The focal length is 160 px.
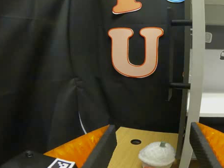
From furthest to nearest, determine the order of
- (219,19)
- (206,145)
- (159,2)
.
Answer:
(159,2) → (219,19) → (206,145)

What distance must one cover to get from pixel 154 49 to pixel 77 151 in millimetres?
775

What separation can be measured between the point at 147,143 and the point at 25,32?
2.940 feet

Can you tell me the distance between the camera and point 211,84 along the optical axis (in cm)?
61.2

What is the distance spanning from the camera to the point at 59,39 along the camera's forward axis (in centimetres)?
94.1

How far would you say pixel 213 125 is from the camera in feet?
1.99

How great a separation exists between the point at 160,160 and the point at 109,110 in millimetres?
608

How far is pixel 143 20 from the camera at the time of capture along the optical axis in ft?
2.57

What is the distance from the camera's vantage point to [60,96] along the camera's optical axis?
3.156ft

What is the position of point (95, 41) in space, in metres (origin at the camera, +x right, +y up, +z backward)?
(-0.113, 0.298, -0.964)

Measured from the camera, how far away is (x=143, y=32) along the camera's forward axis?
79.6 cm

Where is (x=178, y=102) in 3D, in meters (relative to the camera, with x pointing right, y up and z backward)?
(0.353, -0.126, -0.809)

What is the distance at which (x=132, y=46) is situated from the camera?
0.84 meters

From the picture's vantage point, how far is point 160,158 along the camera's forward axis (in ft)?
1.52

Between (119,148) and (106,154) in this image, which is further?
(119,148)

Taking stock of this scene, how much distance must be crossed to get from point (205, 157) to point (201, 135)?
32mm

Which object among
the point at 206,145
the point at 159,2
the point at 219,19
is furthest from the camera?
the point at 159,2

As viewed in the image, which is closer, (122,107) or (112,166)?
(112,166)

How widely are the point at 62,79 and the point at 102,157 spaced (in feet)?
3.03

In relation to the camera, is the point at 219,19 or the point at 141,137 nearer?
the point at 219,19

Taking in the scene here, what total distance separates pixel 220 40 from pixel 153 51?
35.4 centimetres

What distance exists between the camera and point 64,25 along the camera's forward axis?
3.146ft

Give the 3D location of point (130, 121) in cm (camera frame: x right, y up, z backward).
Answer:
(10.7, -26.9, -97.3)
